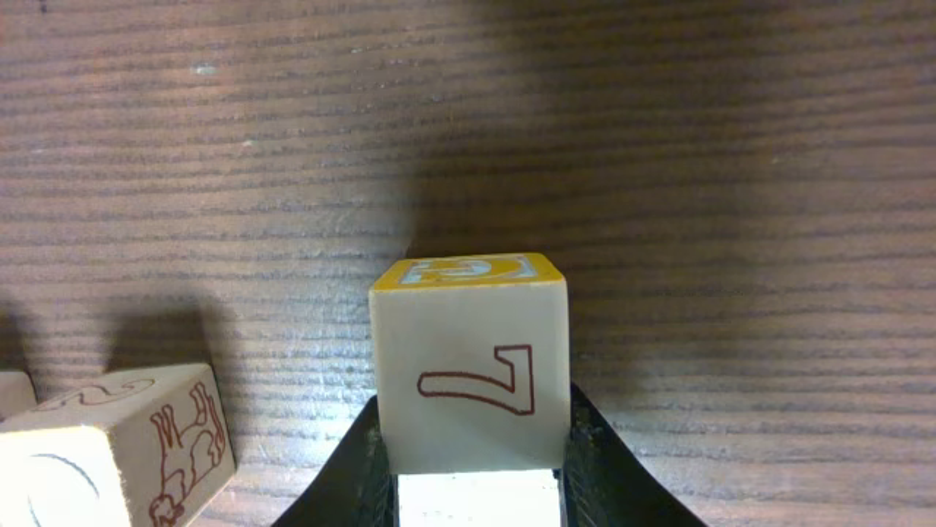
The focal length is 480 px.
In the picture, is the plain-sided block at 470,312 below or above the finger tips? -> above
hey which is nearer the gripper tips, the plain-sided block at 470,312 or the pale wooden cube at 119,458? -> the plain-sided block
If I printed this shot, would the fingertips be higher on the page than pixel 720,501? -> yes
